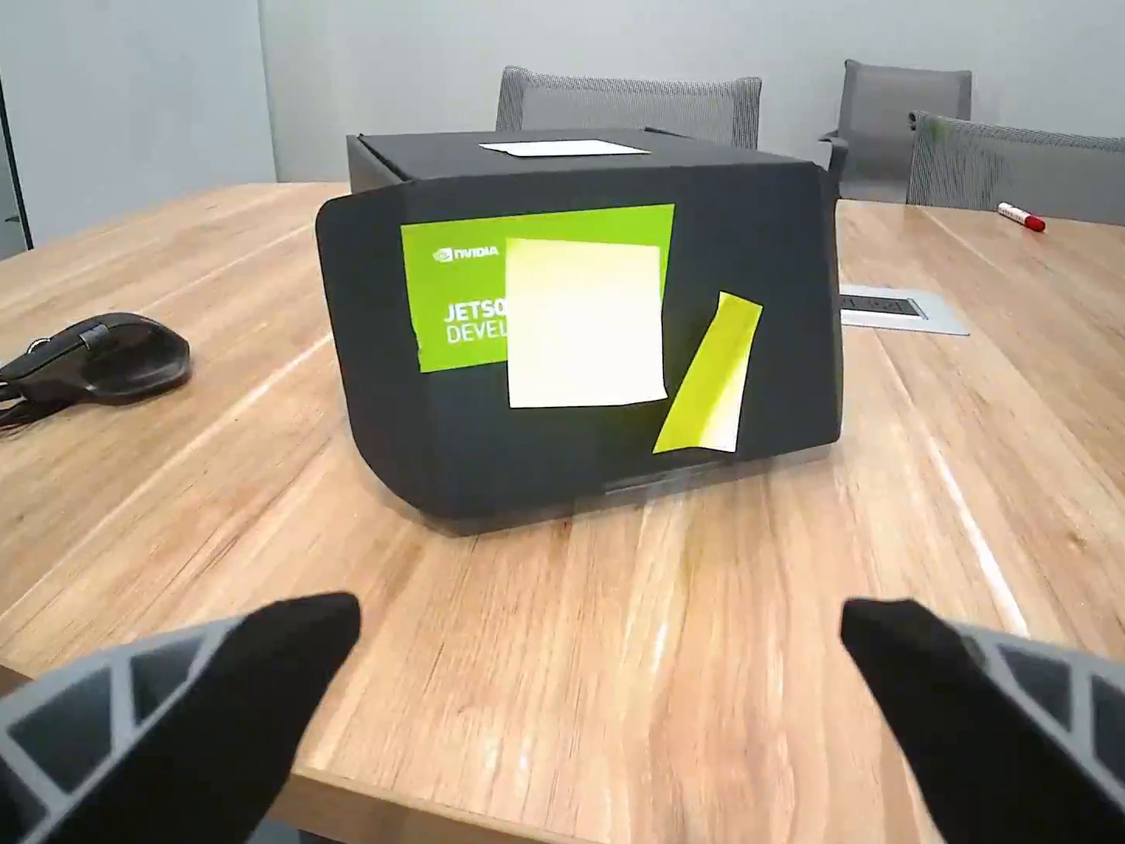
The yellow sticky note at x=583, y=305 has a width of 2.9 in.
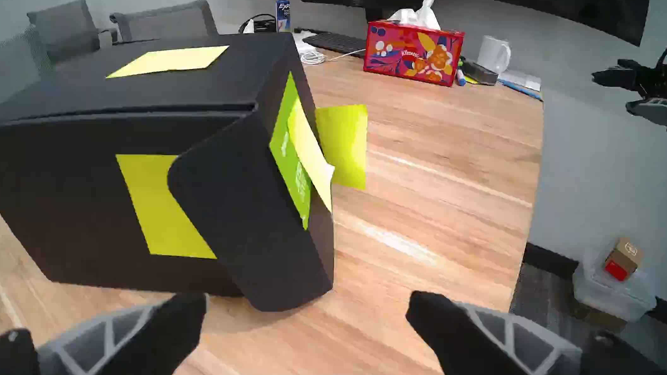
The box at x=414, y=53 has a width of 4.6 in.
